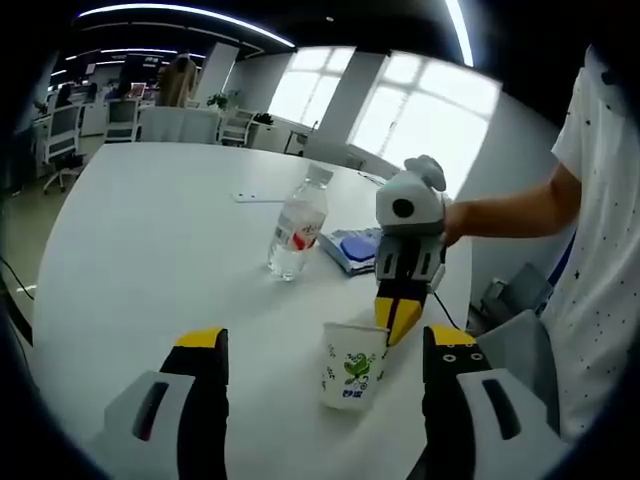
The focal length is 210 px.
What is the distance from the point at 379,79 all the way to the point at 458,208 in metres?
3.248

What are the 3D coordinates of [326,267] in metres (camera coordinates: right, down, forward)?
(0.001, 0.055, 0.389)

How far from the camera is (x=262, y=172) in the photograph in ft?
2.410

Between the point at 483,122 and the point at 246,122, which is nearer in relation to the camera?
the point at 483,122

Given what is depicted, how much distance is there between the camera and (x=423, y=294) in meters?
0.187

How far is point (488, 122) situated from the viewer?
5.436ft

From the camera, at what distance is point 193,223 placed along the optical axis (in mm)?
333

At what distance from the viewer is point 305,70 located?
326.2 cm

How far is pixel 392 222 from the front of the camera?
230 mm

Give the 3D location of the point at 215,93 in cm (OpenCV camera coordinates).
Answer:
(-303.0, -396.5, 417.4)

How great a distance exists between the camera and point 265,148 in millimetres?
3286

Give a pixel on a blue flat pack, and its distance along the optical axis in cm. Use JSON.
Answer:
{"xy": [356, 248], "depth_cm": 47.8}

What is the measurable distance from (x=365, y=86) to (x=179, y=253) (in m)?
3.356

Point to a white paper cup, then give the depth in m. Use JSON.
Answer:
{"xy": [350, 367], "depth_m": 0.156}

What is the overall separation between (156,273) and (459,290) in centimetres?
72.4

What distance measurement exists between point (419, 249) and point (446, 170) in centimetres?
251.1

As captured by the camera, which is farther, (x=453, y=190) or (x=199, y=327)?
(x=453, y=190)

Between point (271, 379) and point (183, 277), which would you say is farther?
point (183, 277)

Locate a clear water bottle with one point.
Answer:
(299, 226)

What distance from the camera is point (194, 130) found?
0.832m
